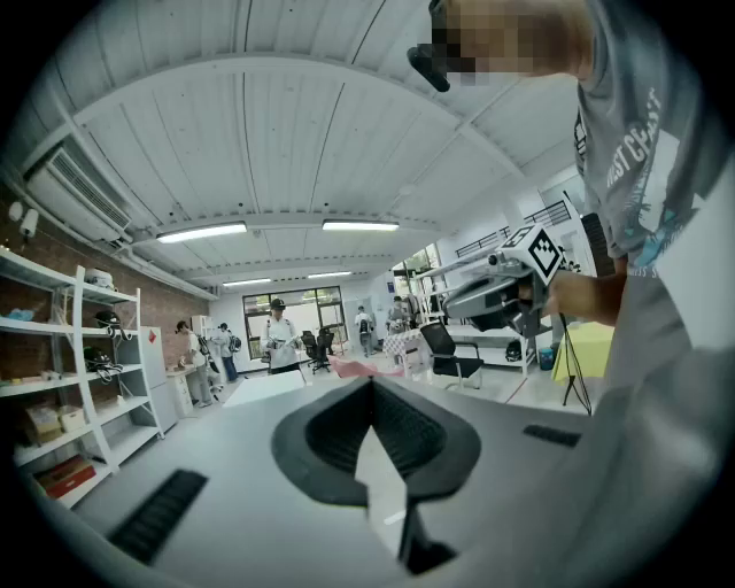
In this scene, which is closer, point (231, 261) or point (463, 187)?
point (463, 187)

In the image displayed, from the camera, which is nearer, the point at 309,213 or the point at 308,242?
the point at 309,213

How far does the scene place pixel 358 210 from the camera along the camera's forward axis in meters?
2.618

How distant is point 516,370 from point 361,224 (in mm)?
3096

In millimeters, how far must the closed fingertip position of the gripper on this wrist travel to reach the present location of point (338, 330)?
5364

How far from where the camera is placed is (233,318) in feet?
15.346

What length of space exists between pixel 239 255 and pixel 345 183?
2.686 meters

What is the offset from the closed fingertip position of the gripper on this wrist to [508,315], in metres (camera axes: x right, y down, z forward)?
(0.212, -0.016, 0.118)

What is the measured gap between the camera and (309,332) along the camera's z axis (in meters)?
4.557

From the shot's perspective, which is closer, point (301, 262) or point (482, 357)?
point (482, 357)

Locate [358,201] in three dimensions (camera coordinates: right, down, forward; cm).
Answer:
(-13.4, -133.3, 238.1)

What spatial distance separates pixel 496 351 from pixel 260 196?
4222mm

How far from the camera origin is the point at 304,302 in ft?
16.964

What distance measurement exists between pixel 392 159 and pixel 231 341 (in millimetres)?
5242

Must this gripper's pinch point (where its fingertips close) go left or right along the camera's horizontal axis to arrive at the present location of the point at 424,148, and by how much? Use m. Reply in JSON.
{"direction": "right", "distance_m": 0.616}

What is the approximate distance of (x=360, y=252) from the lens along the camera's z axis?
14.515ft

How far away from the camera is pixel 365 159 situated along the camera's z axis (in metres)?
1.627

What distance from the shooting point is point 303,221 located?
2.281 m

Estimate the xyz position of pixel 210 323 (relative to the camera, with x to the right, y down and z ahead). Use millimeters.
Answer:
(-4401, 883, 3836)

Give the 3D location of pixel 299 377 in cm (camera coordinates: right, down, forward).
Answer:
(-64.8, 80.7, 147.5)

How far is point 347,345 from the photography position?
16.892 ft

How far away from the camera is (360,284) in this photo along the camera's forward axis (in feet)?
18.284

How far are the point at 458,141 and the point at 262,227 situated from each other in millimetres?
2652

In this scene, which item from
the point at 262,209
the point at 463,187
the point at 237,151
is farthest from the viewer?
the point at 463,187

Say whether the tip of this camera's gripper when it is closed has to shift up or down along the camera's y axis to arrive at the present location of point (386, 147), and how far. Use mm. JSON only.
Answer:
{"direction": "up", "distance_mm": 1569}

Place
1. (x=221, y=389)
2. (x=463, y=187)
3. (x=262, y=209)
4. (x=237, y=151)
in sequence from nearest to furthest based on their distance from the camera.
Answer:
1. (x=237, y=151)
2. (x=262, y=209)
3. (x=463, y=187)
4. (x=221, y=389)

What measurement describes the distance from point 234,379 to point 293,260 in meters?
3.582
